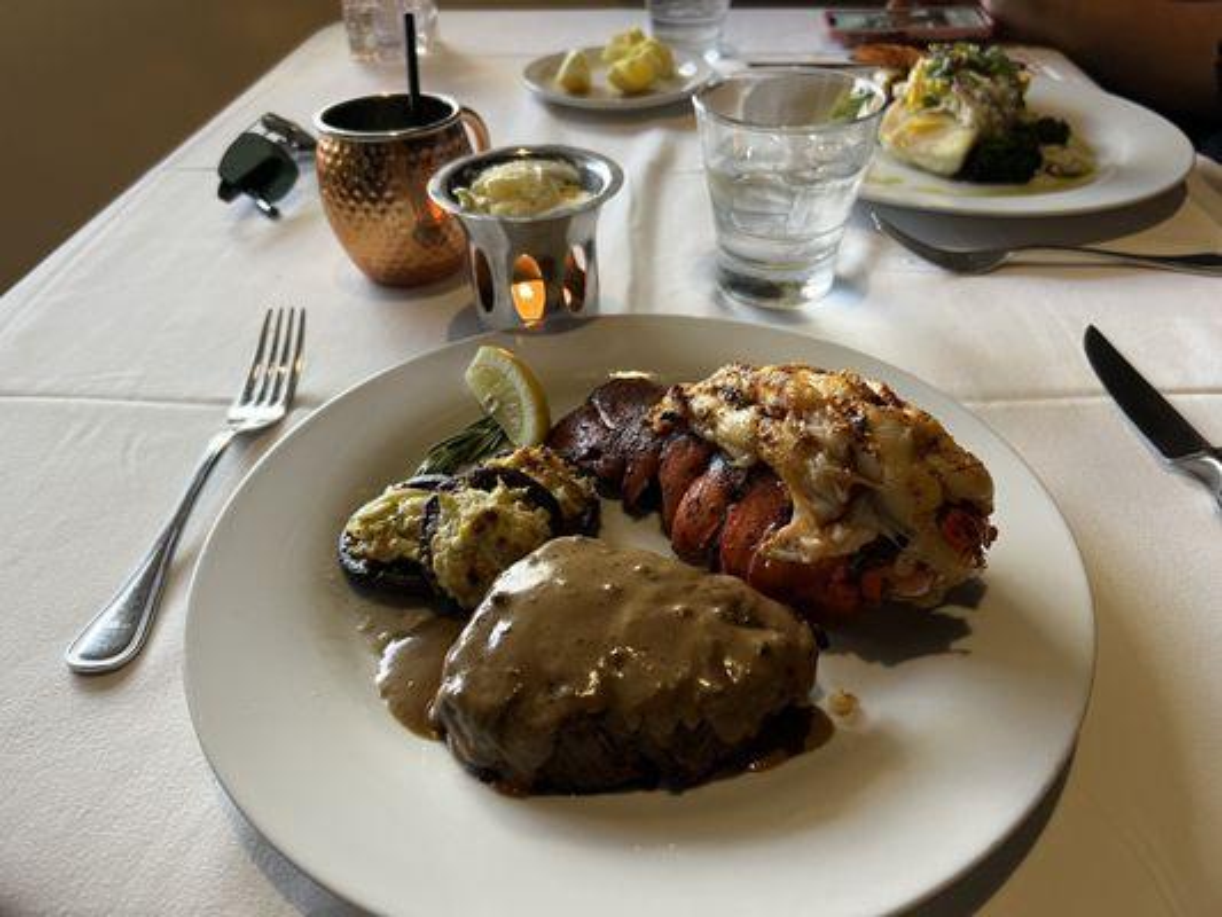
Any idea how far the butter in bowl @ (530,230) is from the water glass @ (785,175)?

~14.2 cm

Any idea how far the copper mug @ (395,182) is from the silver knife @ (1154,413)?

~38.5 cm

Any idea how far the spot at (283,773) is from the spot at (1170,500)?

~38.5 cm

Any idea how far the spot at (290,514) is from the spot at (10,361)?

~21.9 cm

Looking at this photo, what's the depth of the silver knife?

About 67.1 cm.

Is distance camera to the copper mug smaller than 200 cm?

yes

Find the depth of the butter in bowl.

Maybe 70.0 cm.

